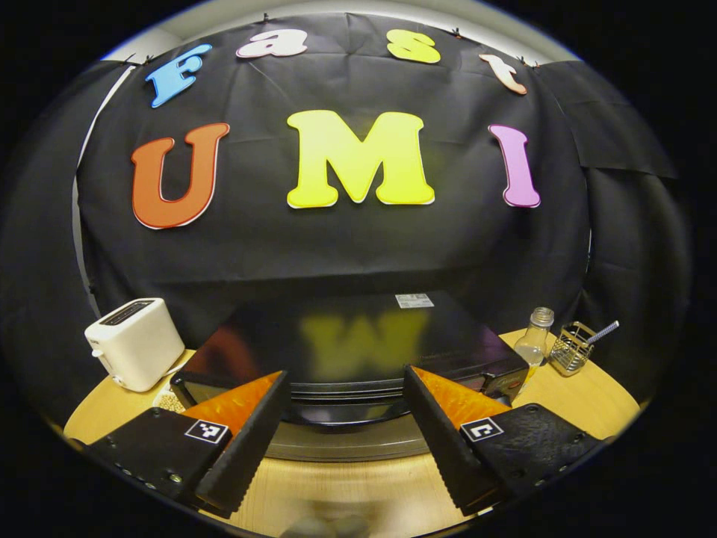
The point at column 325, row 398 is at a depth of 0.140 metres.
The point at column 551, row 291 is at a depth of 0.588 metres.
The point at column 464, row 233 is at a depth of 0.527 metres.
